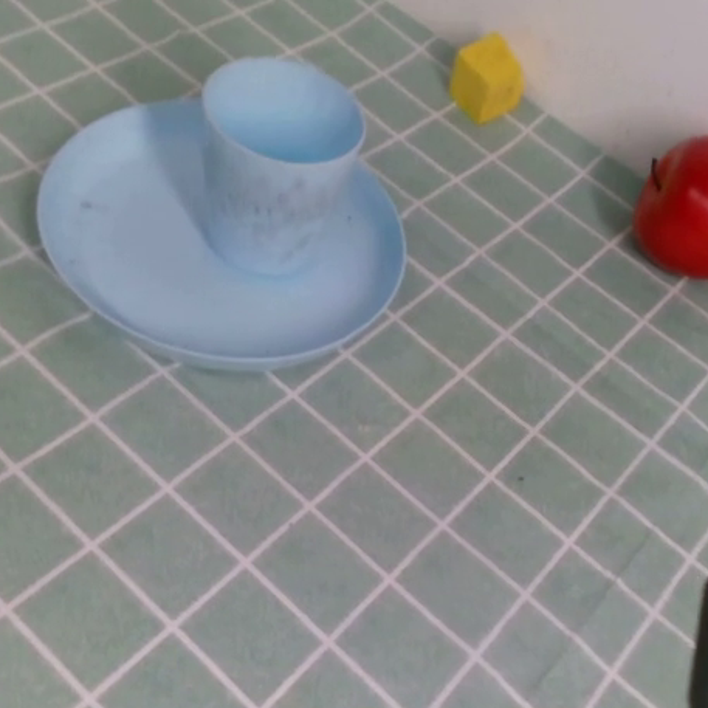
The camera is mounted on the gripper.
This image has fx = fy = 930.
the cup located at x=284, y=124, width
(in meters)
About 0.069 meters, judging by the image.

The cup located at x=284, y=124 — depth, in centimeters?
Maybe 47.1 centimeters.

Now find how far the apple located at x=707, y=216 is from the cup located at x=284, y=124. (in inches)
It comes to 9.5 inches.

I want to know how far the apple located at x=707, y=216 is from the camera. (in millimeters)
Approximately 532 millimeters.

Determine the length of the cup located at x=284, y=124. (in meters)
It's 0.104 meters long.

